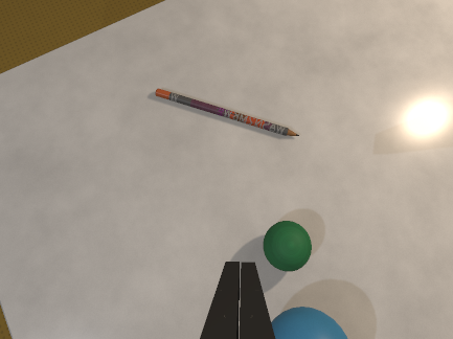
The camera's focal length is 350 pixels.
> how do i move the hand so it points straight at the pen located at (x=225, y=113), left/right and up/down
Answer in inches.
left by 0.7, up by 2.4
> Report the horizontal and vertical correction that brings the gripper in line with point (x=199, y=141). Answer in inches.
left by 1.7, up by 1.3
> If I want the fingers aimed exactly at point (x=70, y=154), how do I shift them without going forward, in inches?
left by 6.4, up by 0.9
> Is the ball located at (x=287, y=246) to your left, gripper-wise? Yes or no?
no
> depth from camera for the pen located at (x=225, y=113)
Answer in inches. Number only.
13.5
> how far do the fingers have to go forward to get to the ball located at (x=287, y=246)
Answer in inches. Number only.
5.4
